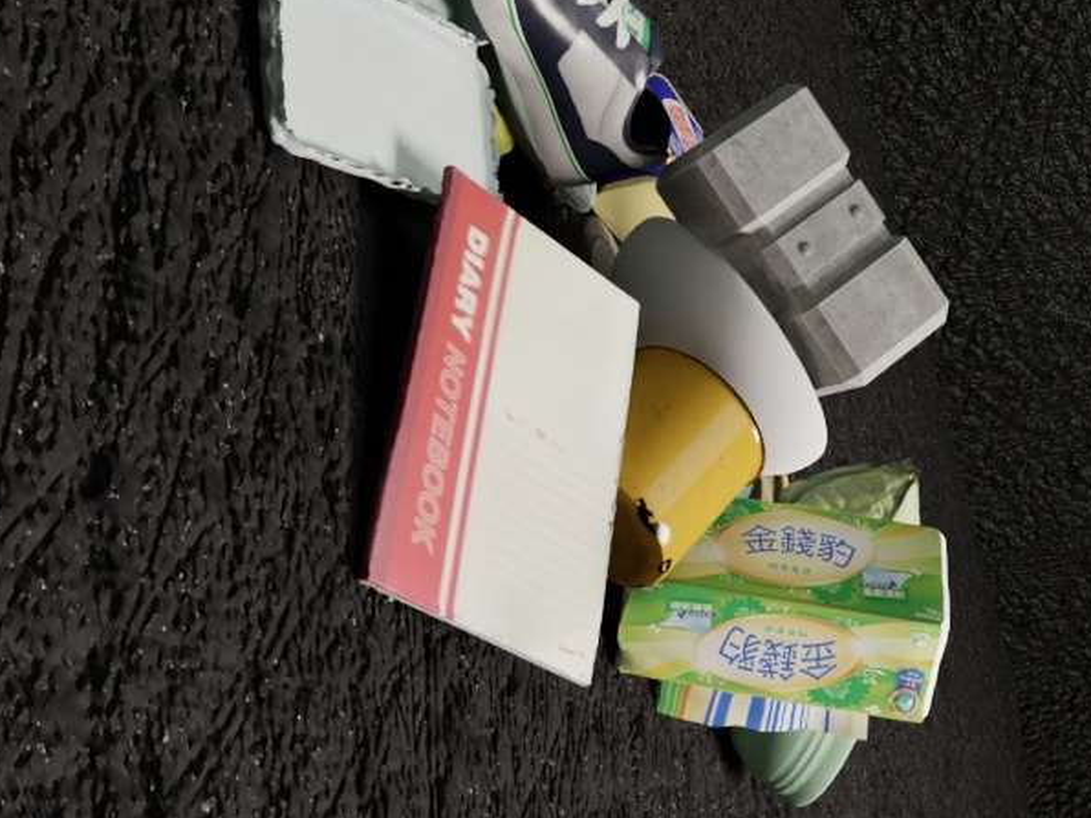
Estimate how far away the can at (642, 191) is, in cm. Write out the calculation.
Edge pixels: (684, 101), (616, 244)
Real size ≈ 10.9 cm
Size in pixels = √((684 - 616)² + (244 - 101)²) = 158 px
Focal length ≈ 1680 px
Distance from the camera = focal length × real size / size in pixels = 1680 × 10.9 / 158 = 115.9 cm
